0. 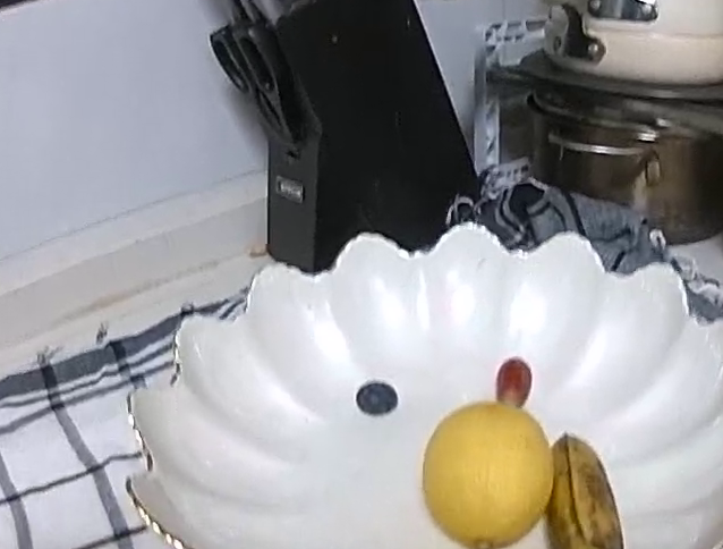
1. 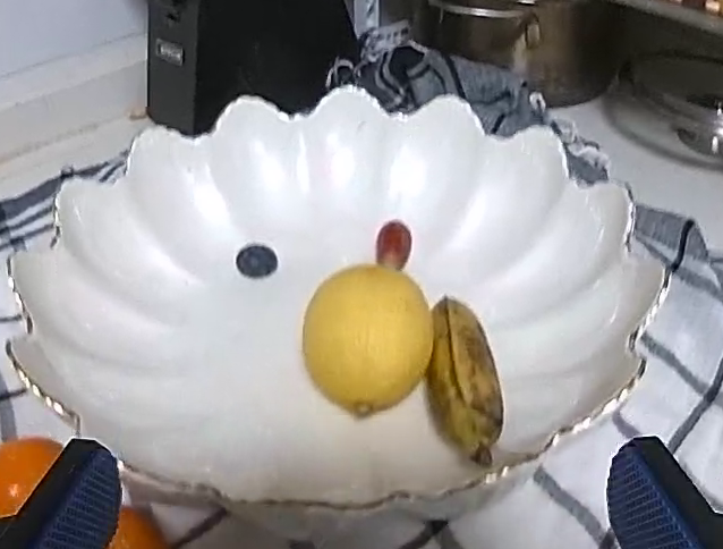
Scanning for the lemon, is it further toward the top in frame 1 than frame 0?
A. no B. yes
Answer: B.
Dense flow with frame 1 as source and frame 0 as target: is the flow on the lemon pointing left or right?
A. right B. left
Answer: A.
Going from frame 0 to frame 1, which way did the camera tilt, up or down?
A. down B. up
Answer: A.
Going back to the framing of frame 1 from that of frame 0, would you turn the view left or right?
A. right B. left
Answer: A.
